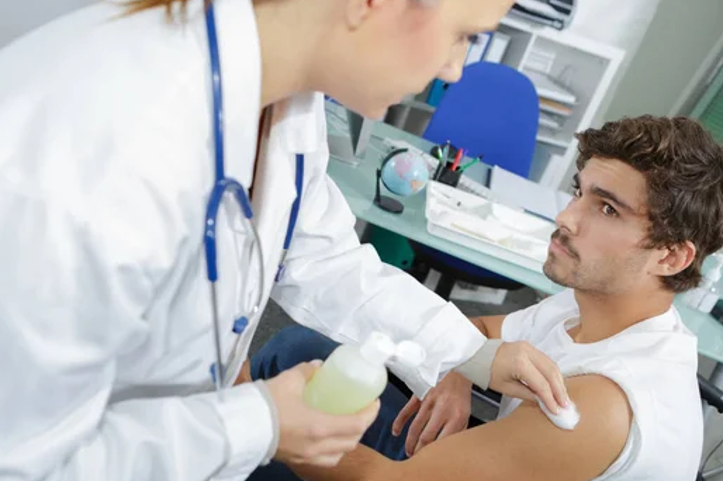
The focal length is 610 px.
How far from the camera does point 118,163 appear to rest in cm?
53

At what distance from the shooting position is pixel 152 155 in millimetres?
546

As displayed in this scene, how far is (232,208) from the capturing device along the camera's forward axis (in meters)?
0.68

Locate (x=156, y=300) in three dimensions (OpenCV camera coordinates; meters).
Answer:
(-0.21, 0.06, 0.62)

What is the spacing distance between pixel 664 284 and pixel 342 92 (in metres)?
0.93

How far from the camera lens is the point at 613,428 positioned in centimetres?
96

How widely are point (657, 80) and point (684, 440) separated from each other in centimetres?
321

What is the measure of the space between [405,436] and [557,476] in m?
0.46

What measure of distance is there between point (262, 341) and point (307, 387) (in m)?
1.81

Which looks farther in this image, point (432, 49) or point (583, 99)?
point (583, 99)

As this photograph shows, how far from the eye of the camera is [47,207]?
498mm

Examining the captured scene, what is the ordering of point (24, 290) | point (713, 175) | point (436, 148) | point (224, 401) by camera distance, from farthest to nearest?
point (436, 148) > point (713, 175) > point (224, 401) > point (24, 290)

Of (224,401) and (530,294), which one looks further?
(530,294)

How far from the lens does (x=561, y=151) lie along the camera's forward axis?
3.46 metres

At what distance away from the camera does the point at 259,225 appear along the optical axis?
84 centimetres

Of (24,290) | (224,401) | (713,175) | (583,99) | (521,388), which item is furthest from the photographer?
(583,99)

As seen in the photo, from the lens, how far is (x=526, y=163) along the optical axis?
276cm

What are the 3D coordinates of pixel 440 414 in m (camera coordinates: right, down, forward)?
(0.16, 0.35, 1.21)

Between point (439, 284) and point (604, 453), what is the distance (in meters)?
1.53

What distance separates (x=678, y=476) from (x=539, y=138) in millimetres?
2558

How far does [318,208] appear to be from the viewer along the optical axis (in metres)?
1.08

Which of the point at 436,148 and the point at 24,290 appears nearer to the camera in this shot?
the point at 24,290

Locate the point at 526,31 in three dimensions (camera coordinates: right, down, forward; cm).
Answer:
(85, -107, 313)
